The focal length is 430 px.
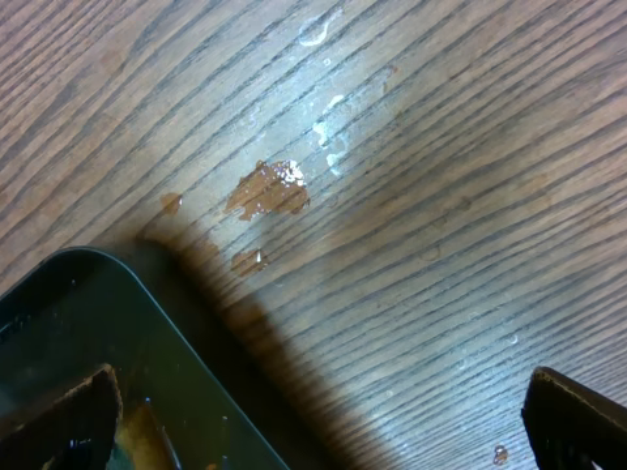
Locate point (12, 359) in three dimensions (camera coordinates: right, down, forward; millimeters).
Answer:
(-153, 64, 216)

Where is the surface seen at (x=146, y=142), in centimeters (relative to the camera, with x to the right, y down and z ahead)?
(-7.3, -4.1, 18.7)

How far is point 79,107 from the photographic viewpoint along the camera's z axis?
187mm

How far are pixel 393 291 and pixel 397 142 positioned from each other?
65 mm

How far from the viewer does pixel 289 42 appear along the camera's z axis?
0.170 meters

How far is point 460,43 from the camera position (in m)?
0.163

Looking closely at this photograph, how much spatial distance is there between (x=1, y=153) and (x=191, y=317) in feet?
0.390

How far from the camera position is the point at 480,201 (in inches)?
6.94

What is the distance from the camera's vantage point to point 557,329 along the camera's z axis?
0.607 ft

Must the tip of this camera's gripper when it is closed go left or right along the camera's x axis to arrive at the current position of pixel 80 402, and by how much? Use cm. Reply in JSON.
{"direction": "left", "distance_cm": 4.6}

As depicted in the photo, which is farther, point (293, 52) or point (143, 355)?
point (143, 355)

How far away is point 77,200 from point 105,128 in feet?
0.121

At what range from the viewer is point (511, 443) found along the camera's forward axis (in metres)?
0.201

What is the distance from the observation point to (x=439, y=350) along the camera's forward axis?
19.4cm

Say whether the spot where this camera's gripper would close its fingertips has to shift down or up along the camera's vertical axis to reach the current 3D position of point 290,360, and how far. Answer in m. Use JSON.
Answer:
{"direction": "down", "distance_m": 0.026}

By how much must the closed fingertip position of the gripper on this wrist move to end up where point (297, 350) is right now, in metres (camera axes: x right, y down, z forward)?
(-0.009, 0.021, 0.107)

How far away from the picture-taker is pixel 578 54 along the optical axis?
0.159 meters

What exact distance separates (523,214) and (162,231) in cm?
15.9

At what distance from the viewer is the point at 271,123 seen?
179 mm

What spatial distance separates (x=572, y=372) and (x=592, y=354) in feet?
0.039

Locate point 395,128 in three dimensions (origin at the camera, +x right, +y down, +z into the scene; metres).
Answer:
(0.034, -0.044, 0.173)

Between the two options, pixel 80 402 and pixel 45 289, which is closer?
pixel 80 402

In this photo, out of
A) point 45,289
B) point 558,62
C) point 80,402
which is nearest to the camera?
point 80,402

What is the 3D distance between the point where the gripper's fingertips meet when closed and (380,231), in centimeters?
10.0

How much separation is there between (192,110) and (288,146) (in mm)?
44

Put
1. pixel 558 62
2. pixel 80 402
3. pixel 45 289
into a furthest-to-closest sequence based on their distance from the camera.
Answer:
pixel 45 289, pixel 558 62, pixel 80 402
